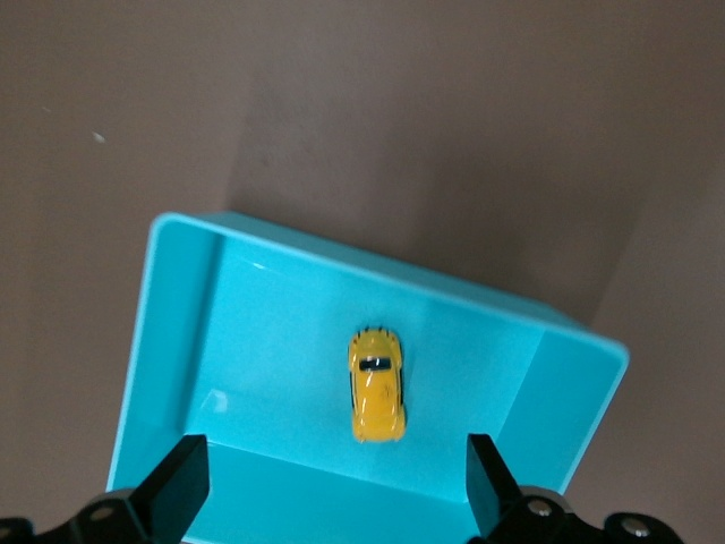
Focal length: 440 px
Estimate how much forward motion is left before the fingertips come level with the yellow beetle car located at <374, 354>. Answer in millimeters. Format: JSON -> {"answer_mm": 191}
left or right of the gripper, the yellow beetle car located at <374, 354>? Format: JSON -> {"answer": "right"}
